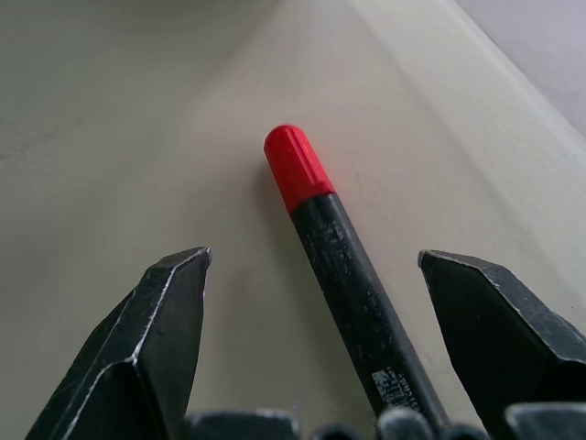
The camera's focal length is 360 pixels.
Tell me the distance from the viewpoint to the spot at (450, 122). (in metres) Answer: 0.163 m
At what distance from the camera does the spot at (508, 221) appear? (in metres) Answer: 0.144 m
Taking 0.2 m as the threshold, is the spot at (408, 189) beyond it from the camera? Answer: no
How far is the spot at (568, 66) from where the picture was taken? (in metres) Answer: 0.189 m
Report the depth value at the spot at (485, 115). (in metres) Answer: 0.167 m
How far away from the viewer does the spot at (464, 25) sit? (in metres) Answer: 0.193 m
